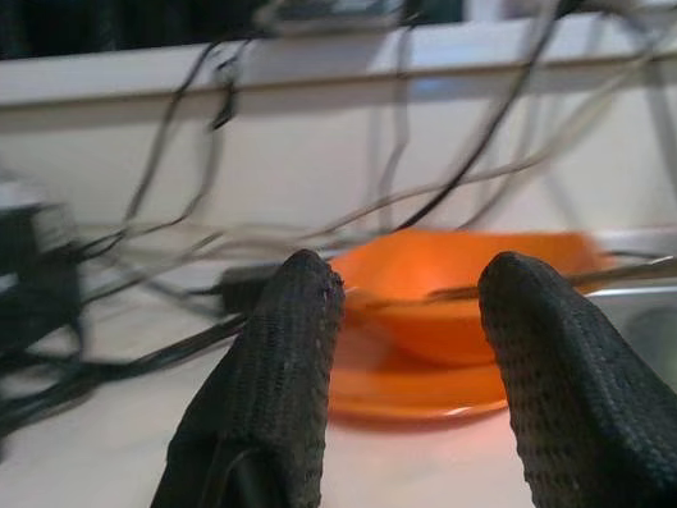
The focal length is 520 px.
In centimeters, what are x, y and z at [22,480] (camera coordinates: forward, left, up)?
(26.5, 15.6, -11.2)

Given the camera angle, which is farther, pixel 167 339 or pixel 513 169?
pixel 513 169

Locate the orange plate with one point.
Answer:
(430, 392)

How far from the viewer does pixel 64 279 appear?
1.610ft

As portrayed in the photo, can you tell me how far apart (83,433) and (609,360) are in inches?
12.27

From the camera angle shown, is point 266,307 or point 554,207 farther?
point 554,207

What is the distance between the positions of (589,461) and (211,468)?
0.144ft

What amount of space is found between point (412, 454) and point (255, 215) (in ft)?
1.088

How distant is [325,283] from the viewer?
89mm

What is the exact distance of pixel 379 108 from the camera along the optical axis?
0.494 meters

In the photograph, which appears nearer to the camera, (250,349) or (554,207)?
(250,349)

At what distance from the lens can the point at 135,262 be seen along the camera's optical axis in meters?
0.532

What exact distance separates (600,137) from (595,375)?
0.503 m

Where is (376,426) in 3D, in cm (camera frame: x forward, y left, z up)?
(27.4, -2.1, -9.2)

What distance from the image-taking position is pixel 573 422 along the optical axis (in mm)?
63

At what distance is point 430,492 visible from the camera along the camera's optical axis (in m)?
0.221

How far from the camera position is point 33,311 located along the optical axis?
444 millimetres

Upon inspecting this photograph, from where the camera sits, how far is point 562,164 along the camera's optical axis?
50.0 cm
